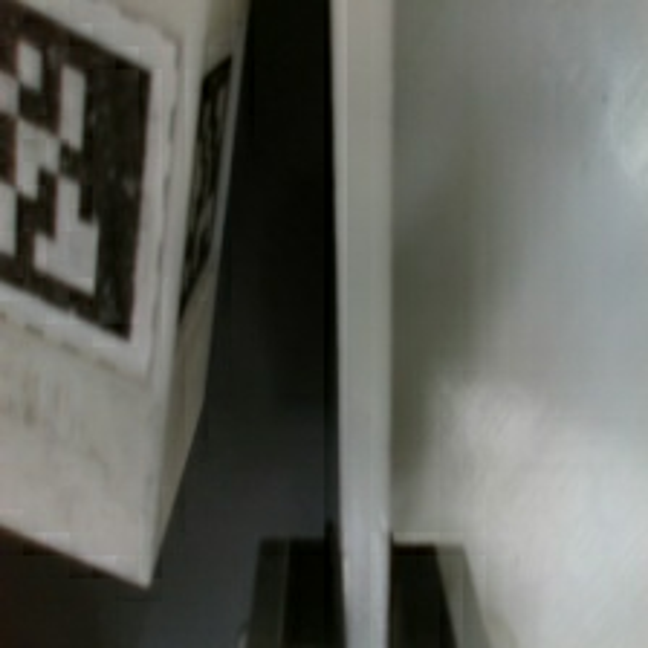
1. Say the depth of point [235, 67]. Answer in a sentence.
It's roughly 7.7 cm from the lens.
2. Point [548, 264] is how far from the camera? Tell me briefly.
Somewhere near 8.8 cm.
3. Can you tell how far point [571, 73] is from the camera? Tell me briefly.
8.2 cm.
4. Which is the far one, point [553, 582] or point [111, 530]? Tell me briefly.
Point [553, 582].
5. I want to know how far point [282, 423] is from the camera. Answer in a sentence.
It's roughly 9.8 cm from the lens.
6. Depth of point [41, 472] from the viewer? Tell me briefly.
About 6.3 cm.
7. How far is point [41, 472] away from point [111, 530]? Tell me briefly.
Estimated: 1.0 cm.
